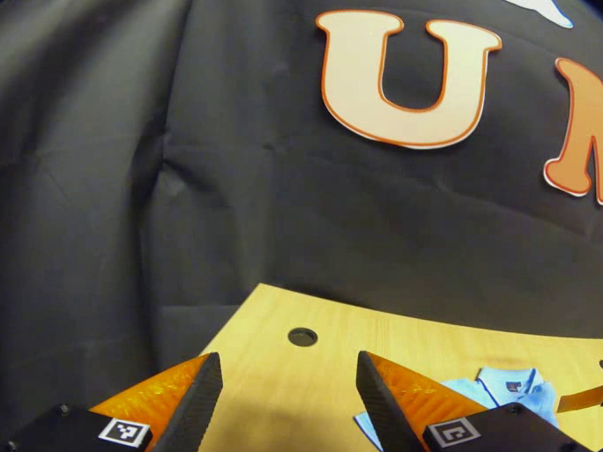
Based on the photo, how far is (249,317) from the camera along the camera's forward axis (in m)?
0.52

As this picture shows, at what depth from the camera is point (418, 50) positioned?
0.37 meters

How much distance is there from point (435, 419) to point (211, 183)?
0.52 metres

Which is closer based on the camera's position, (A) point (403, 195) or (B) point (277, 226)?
(A) point (403, 195)

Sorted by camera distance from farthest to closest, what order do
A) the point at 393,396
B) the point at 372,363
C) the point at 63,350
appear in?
the point at 63,350
the point at 372,363
the point at 393,396

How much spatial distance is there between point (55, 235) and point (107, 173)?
5.78 inches

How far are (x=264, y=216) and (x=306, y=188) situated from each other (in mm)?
112

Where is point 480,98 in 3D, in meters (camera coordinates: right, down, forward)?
(0.298, -0.250, 0.357)

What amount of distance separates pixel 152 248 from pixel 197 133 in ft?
0.87

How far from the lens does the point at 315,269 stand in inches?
23.33

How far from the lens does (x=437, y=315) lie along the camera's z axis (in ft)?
1.79

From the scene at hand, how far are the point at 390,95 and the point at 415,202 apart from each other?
21.9 cm

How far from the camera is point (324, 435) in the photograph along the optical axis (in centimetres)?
27.6

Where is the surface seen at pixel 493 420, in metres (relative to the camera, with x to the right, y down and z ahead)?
(0.068, 0.073, 0.056)

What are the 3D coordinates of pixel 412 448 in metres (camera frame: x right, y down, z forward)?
(0.038, 0.081, 0.059)

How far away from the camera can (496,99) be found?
1.135 feet

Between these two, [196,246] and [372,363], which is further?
[196,246]

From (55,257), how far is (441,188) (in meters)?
0.67

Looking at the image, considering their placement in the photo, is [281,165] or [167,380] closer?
[167,380]

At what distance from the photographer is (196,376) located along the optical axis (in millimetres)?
110

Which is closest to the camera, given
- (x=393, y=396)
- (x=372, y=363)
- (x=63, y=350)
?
(x=393, y=396)

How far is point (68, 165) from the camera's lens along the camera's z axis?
32.4 centimetres

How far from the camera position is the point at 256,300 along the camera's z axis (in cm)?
57.7
